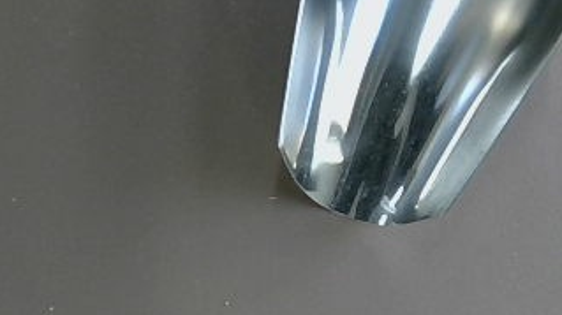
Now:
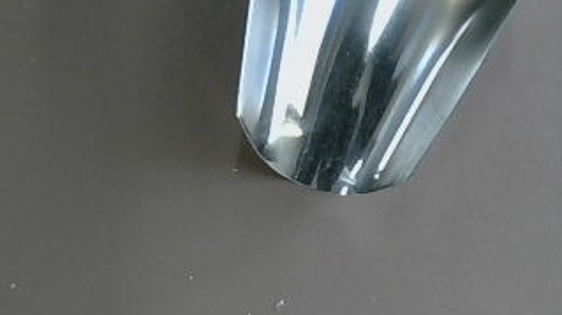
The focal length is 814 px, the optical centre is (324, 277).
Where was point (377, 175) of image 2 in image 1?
[417, 205]
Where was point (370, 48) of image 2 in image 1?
[411, 79]
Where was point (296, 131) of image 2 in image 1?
[338, 156]
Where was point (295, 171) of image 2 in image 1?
[332, 200]
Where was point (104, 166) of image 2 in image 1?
[145, 191]
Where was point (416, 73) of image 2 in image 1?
[457, 105]
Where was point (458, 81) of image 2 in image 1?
[499, 115]
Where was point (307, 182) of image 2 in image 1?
[345, 211]
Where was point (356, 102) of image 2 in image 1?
[398, 132]
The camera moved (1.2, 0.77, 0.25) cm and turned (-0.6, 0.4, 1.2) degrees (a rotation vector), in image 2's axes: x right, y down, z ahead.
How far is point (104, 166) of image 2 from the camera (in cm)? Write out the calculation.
Same point in image 1: (145, 191)
Lens distortion: small
Without the rotation = (145, 191) rotated by (0.6, -0.4, -1.2) degrees = (137, 186)
Shift in x = 137 − 104 = 33 px
Pixels from centre = 137 − 324 = -187 px
Depth = (focal length × move right − pixels from centre × move ahead) / shift = (814 × 1.2 − (-187) × 0.25) / 33 = (976.8 − (-46.75)) / 33 = 1023.55 / 33 = 31.0 cm
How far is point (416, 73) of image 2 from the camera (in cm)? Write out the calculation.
Same point in image 1: (457, 105)
Lens distortion: small
Without the rotation = (457, 105) rotated by (0.6, -0.4, -1.2) degrees = (448, 94)
Shift in x = 448 − 416 = 32 px
Pixels from centre = 448 − 324 = 124 px
Depth = (focal length × move right − pixels from centre × move ahead) / shift = (814 × 1.2 − 124 × 0.25) / 32 = (976.8 − 31) / 32 = 945.8 / 32 = 29.6 cm
